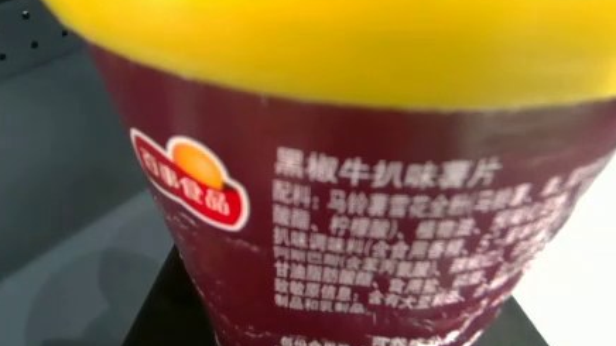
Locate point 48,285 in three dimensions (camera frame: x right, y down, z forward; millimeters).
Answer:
(-139, 60, 239)

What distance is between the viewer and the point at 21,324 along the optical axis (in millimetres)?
222

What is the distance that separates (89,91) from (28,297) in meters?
0.170

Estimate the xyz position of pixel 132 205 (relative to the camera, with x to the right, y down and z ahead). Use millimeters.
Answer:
(-110, 20, 286)

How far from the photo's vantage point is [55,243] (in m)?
0.256

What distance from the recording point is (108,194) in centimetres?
28.7

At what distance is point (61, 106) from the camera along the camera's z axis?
328 millimetres

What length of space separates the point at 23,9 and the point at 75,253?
0.185 metres

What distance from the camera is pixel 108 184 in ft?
0.959

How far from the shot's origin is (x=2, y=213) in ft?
0.853

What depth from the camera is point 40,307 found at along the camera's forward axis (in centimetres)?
23.0

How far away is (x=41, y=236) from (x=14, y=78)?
148mm

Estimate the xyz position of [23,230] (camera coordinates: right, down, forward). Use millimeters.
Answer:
(-163, 33, 256)

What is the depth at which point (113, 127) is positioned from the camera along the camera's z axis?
0.325 metres

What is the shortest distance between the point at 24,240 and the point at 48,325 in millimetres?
56

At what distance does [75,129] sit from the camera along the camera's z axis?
316mm
